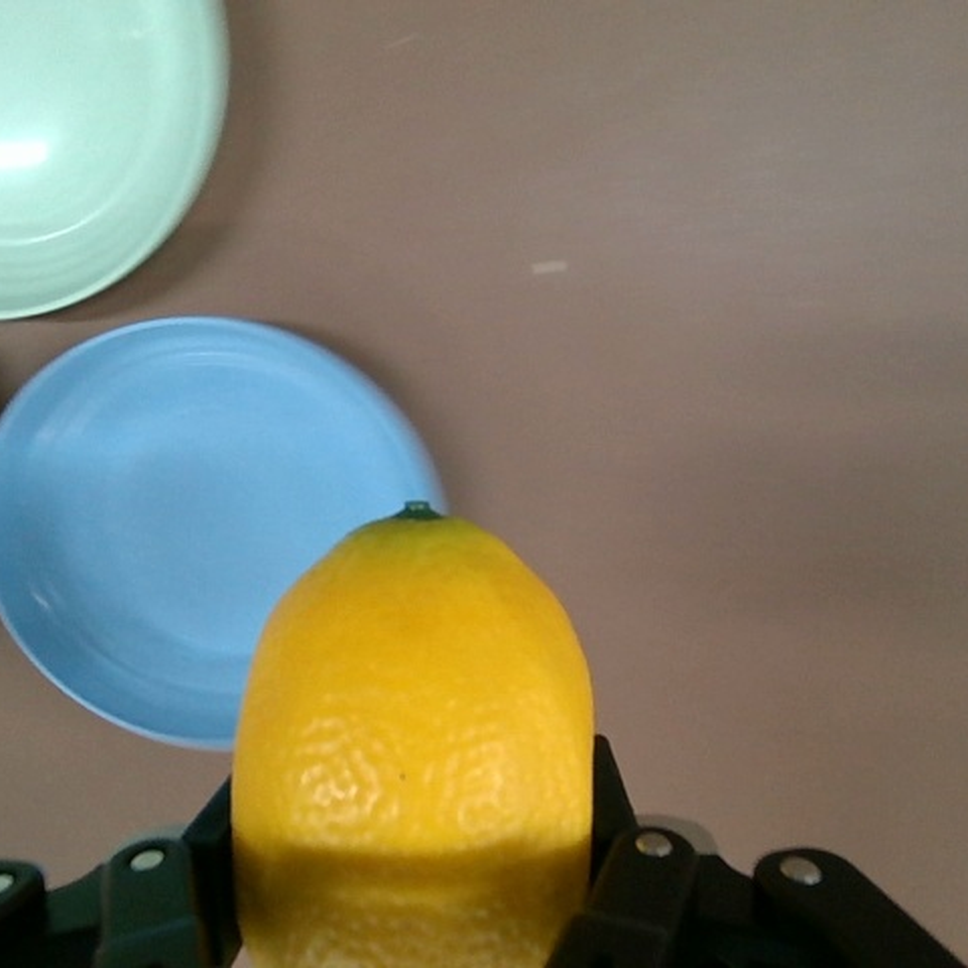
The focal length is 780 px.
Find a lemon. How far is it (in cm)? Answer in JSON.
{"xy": [418, 727], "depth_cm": 10.6}
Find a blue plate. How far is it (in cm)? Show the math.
Position in the image: (180, 462)
Opposite edges: (39, 666), (318, 348)
Size in pixels = √((318 - 39)² + (666 - 348)²) = 423 px
True size ≈ 18.5 cm
Depth = focal length × true size / size in pixels = 780 × 18.5 / 423 = 34.1 cm
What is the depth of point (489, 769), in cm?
10.7
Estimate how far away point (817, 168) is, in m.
0.321
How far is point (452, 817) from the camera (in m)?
0.103
